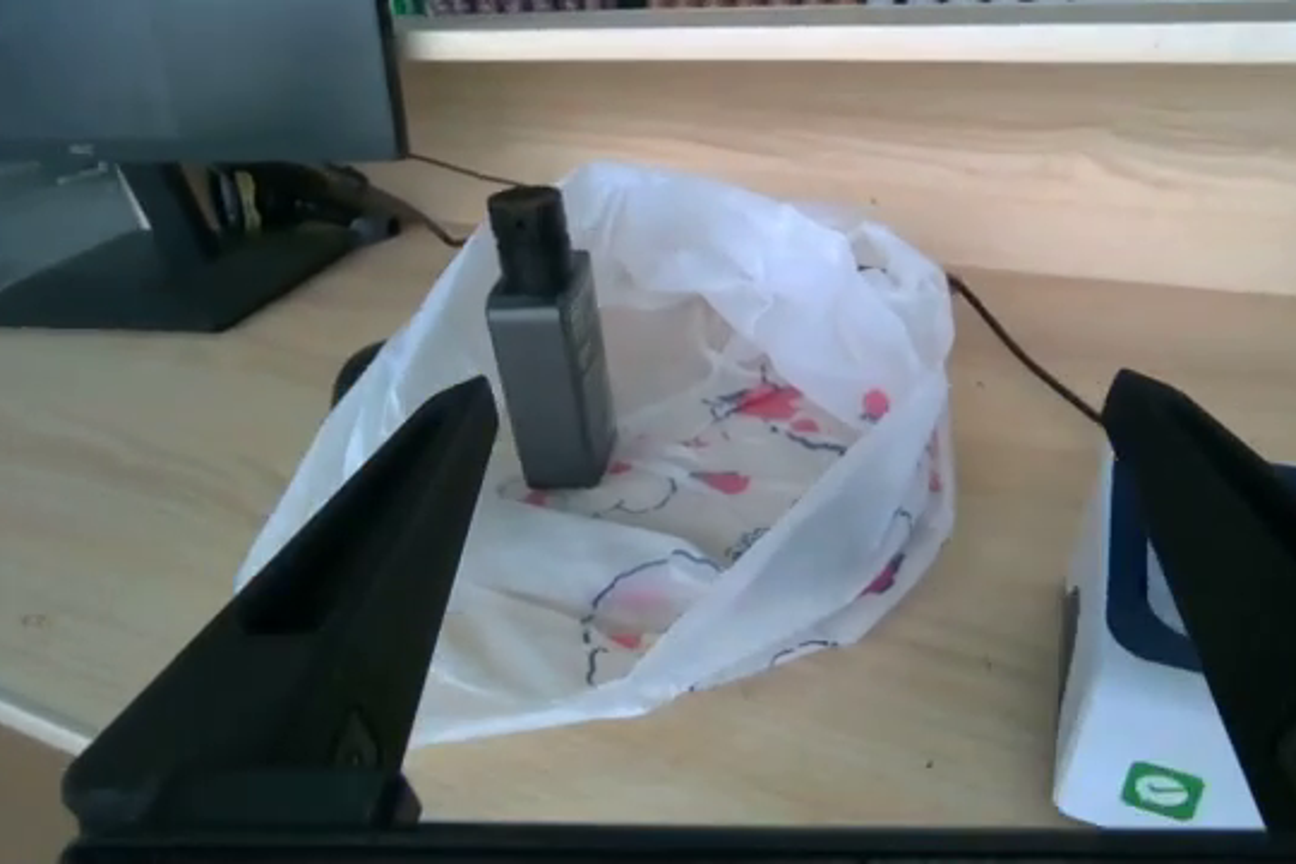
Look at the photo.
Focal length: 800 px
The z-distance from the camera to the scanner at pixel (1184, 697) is 0.207 meters.
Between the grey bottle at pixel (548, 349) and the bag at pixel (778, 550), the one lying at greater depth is the grey bottle.
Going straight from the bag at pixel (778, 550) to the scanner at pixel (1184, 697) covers 0.136 meters.
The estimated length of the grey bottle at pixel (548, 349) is 0.137 meters.
